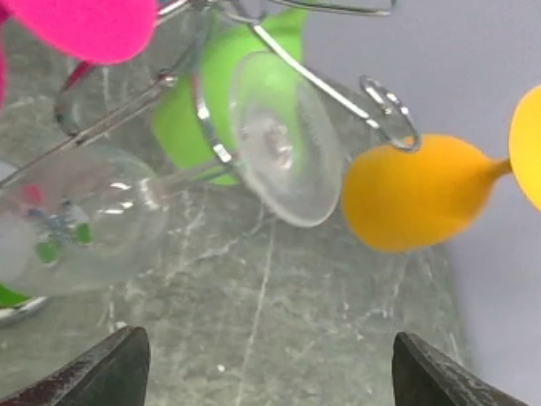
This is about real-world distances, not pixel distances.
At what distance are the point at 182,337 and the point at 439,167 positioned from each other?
0.304 metres

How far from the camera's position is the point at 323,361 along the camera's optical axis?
2.300ft

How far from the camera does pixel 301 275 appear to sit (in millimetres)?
743

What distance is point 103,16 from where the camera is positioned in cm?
21.5

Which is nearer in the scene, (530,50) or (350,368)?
(350,368)

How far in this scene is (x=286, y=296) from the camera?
0.708 meters

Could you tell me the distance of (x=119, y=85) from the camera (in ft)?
2.233

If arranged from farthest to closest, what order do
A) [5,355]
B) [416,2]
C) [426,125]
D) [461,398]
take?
1. [426,125]
2. [416,2]
3. [5,355]
4. [461,398]

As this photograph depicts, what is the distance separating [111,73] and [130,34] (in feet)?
1.584

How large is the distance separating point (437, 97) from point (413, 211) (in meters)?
0.685

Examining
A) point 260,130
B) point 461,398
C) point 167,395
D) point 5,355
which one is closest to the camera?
point 461,398

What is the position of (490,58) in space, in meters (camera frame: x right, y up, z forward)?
(0.335, 0.218, 0.974)

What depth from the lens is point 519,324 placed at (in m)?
0.927

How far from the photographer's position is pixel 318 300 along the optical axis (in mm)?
742

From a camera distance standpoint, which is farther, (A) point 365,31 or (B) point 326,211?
(A) point 365,31

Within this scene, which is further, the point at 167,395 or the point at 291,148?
the point at 167,395

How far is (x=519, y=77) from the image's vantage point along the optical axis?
1.015 meters

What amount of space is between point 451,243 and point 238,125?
895 millimetres

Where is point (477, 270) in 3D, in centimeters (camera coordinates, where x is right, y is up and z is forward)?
(33.4, -10.9, 100.3)

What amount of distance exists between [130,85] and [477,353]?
654 millimetres

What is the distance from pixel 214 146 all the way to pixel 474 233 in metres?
0.887

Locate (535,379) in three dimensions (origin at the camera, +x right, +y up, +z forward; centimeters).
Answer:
(38.5, -25.6, 88.5)

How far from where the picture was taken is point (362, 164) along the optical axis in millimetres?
445
